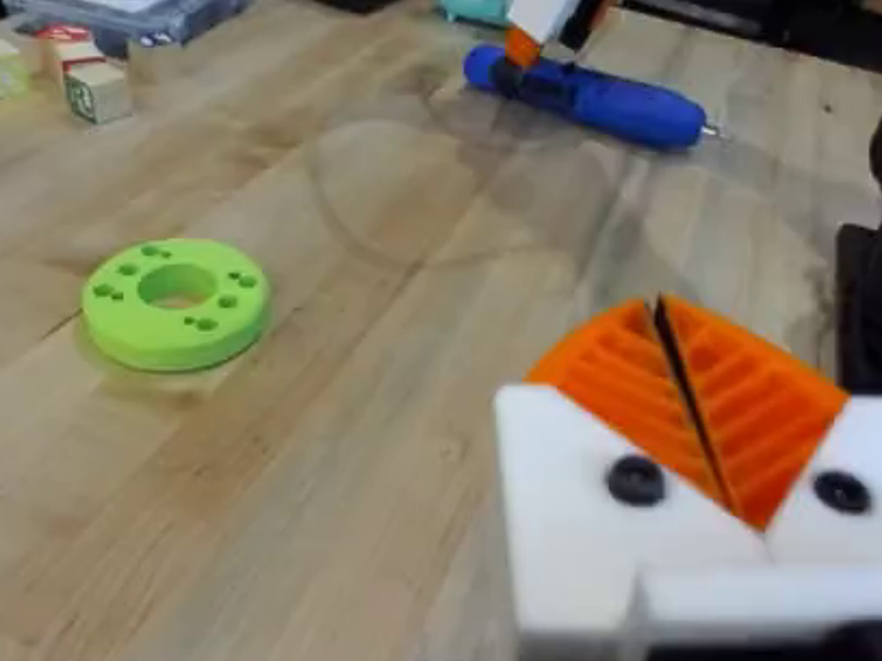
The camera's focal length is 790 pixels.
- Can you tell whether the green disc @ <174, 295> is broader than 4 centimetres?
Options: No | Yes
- Yes
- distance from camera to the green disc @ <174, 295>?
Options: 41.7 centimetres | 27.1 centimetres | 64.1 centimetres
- 41.7 centimetres
